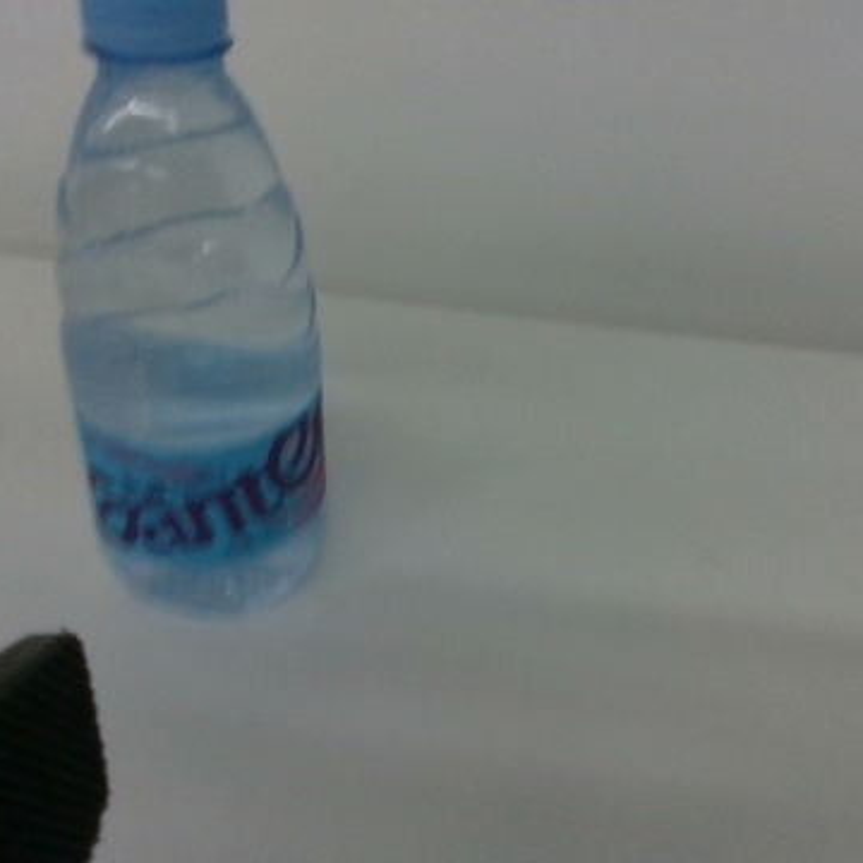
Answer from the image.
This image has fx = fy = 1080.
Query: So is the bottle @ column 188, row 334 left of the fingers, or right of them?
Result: Easy: left.
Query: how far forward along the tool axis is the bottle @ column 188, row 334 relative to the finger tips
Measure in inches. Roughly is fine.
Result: 6 inches in the pointing direction.
